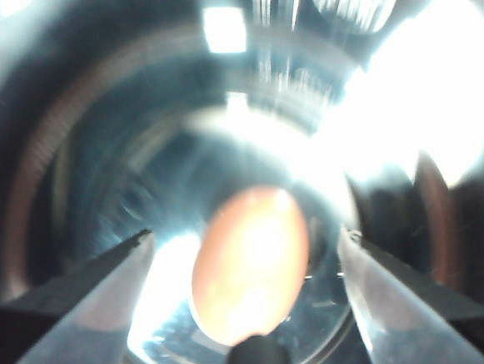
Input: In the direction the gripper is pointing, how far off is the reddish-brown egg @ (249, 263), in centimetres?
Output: 2.1
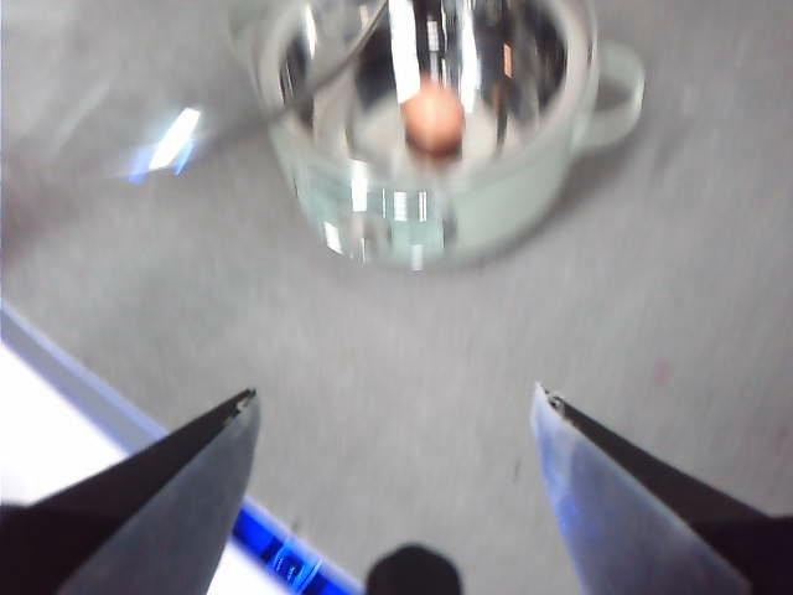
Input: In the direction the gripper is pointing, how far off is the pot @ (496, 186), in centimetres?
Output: 24.2
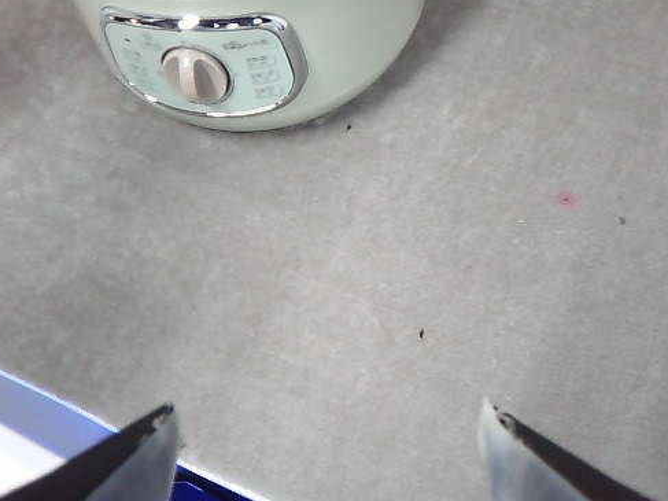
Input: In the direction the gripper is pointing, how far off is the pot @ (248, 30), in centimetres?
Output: 25.6
